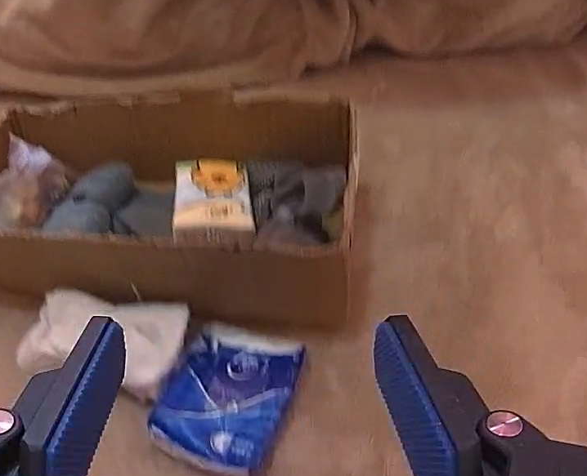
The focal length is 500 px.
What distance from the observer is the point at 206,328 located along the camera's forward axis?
0.838 ft

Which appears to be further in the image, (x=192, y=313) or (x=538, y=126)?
(x=538, y=126)

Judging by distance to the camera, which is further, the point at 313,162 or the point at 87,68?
the point at 87,68

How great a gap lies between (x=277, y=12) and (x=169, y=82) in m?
0.122

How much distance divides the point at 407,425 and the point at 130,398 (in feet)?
0.628

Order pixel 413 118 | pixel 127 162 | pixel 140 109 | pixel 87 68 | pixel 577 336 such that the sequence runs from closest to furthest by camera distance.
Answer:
pixel 577 336 → pixel 140 109 → pixel 127 162 → pixel 413 118 → pixel 87 68

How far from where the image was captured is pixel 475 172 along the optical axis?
1.109ft

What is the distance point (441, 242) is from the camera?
29.7 cm

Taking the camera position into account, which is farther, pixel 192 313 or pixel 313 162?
pixel 313 162

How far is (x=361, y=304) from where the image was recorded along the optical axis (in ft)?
0.900

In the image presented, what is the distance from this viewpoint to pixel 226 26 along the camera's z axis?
16.85 inches

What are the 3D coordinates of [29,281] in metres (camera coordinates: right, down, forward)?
(-0.156, 0.029, 0.271)

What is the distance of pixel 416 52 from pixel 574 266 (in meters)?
0.276

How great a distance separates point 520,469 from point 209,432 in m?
0.172

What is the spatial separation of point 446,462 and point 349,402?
0.167m

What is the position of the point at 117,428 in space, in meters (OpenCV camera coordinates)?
(-0.088, 0.100, 0.235)

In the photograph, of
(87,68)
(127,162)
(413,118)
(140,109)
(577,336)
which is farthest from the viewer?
(87,68)

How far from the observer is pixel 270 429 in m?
0.216

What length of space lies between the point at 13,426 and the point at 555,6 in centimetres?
55.3

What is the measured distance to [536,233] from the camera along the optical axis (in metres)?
0.293

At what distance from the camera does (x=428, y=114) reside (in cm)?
39.1

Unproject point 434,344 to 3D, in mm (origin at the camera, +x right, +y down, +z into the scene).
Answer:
(73, 56, 252)

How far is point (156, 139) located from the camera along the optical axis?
1.081 ft
